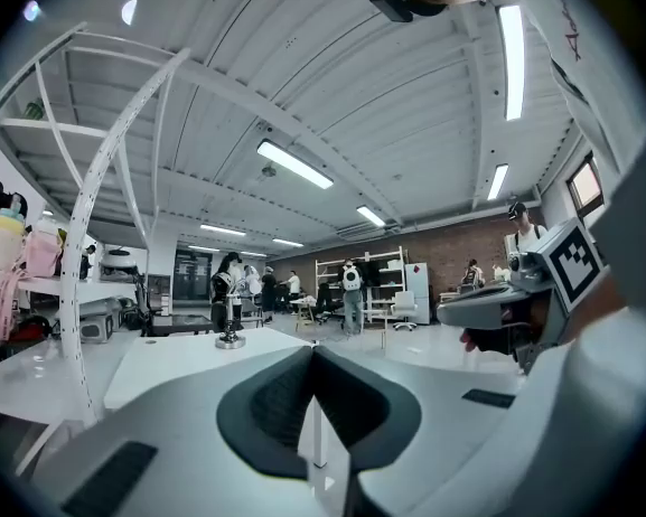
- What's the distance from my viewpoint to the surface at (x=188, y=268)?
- It's about 454 cm away.
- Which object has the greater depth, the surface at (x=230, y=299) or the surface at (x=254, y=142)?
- The surface at (x=254, y=142) is more distant.
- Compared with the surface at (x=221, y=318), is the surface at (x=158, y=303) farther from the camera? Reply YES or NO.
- YES
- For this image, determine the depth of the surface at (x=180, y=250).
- 434 cm from the camera.
